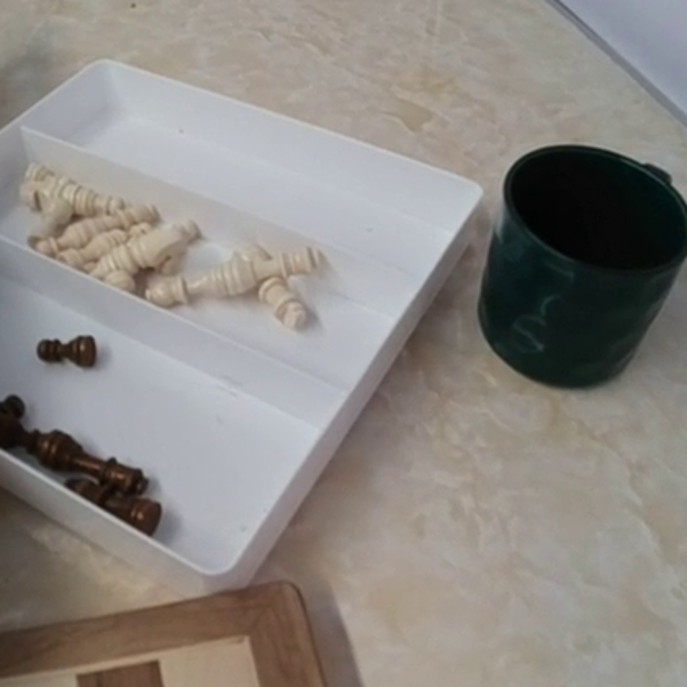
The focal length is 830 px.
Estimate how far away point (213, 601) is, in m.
0.301
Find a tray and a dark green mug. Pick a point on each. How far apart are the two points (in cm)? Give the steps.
Tray: pixel (233, 406), depth ≈ 38.5 cm
Dark green mug: pixel (592, 239), depth ≈ 40.8 cm
Gap in the image plane ≈ 20.0 cm
Depth gap = 40.8 − 38.5 = 2.3 cm
Straight-line distance = √(gap in the image plane² + depth gap²) = √(20.0² + 2.3²) = 20.1 cm
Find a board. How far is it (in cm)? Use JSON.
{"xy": [206, 678], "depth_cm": 28.2}
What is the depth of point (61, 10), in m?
0.642
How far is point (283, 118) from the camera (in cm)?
47.5
